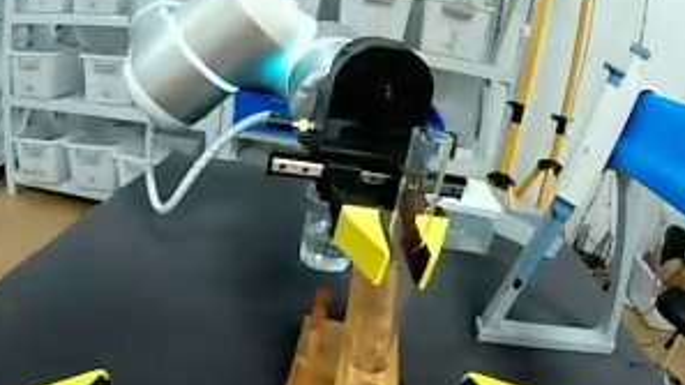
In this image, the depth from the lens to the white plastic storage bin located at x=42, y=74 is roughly 204.5 cm.
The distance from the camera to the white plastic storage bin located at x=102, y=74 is 203.9 cm.
